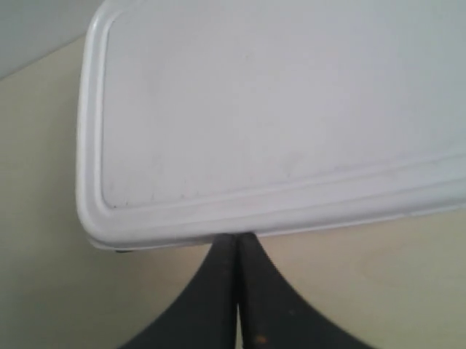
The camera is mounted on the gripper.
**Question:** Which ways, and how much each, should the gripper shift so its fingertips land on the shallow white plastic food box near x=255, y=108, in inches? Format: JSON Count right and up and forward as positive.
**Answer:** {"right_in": 0.3, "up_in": 1.7, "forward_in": 1.6}

